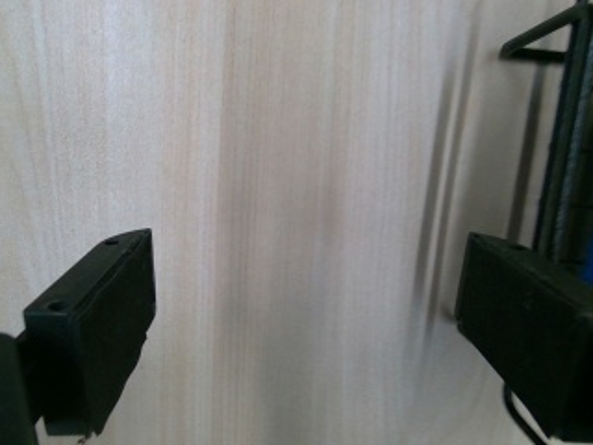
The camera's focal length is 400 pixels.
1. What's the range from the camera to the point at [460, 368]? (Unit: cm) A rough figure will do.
17cm.
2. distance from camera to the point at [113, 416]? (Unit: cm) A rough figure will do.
16cm.
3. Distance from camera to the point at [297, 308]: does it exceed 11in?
No.
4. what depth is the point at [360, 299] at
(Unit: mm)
161mm.
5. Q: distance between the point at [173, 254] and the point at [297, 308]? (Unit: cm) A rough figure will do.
5cm.
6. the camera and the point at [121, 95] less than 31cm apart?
Yes.
